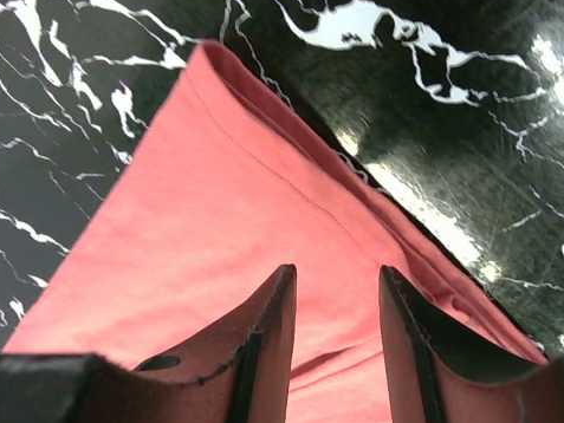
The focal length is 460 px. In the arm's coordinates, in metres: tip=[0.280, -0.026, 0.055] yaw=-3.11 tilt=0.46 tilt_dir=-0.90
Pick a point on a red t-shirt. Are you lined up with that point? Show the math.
Red t-shirt: pixel (231, 193)
Going straight down, the gripper lands at: (368, 214)
Error right in the picture: about -0.061 m
Error up in the picture: about 0.001 m
Picture right, in the arm's axes = (cos(yaw), sin(yaw)) = (cos(-3.11), sin(-3.11)) = (-1.000, -0.032)
Picture up, in the arm's axes = (-sin(yaw), cos(yaw)) = (0.032, -1.000)
Move = error right * picture right + error up * picture up = -0.061 * (-1.000, -0.032) + 0.001 * (0.032, -1.000) = (0.061, 0.001) m
Target = tip + move = (0.280, -0.026) + (0.061, 0.001) = (0.341, -0.025) m
Distance to move = sqrt(0.061^2 + 0.001^2) = 0.061 m
Lined up (within 0.02 m)? 0.061 >= 0.02, so no
